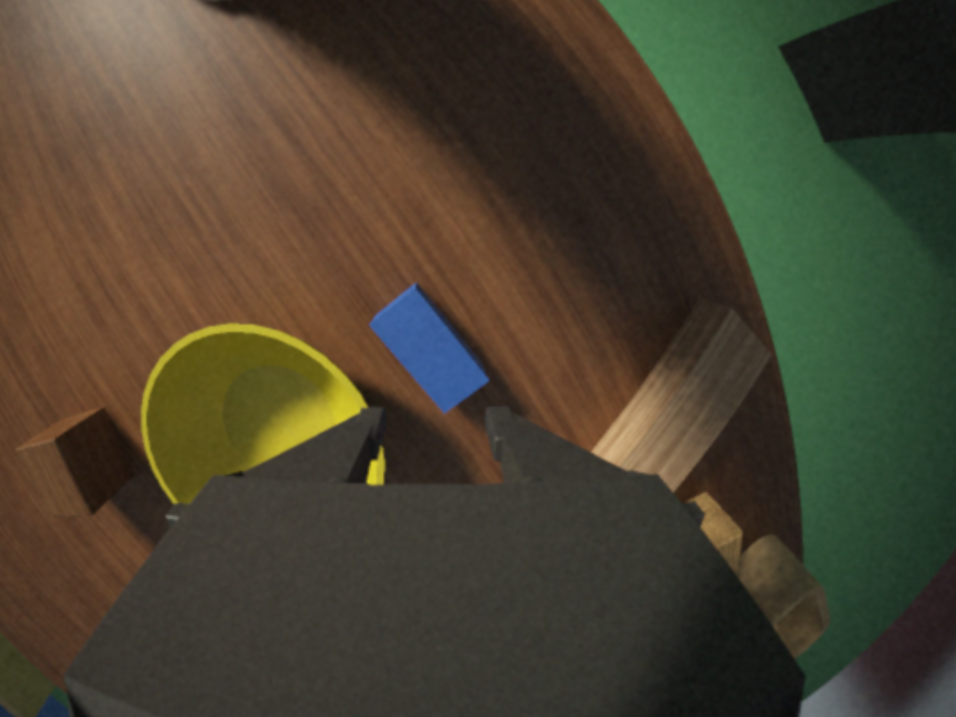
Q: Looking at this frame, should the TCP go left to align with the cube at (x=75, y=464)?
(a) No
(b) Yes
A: b
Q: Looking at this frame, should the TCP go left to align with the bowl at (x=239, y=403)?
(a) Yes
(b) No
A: a
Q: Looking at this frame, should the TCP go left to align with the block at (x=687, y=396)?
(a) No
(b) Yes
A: a
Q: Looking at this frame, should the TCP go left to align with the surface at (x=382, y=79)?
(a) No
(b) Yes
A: b
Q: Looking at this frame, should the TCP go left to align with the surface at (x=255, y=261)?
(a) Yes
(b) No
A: a
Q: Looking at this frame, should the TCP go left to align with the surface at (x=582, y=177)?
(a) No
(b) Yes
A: a
